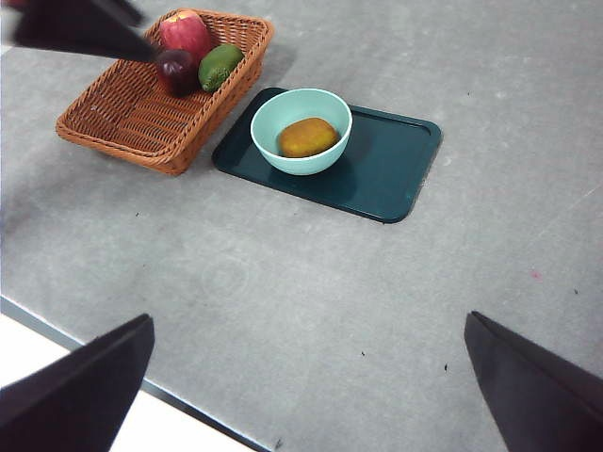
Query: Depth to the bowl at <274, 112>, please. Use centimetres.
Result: 53.3cm.
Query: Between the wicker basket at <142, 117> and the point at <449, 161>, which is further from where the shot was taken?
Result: The wicker basket at <142, 117>.
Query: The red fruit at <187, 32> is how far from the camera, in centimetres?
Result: 61.2cm.
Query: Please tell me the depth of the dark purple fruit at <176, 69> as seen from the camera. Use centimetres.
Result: 58.5cm.
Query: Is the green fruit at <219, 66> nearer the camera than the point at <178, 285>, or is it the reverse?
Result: The point at <178, 285>.
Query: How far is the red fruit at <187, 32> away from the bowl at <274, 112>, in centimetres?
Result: 20.5cm.
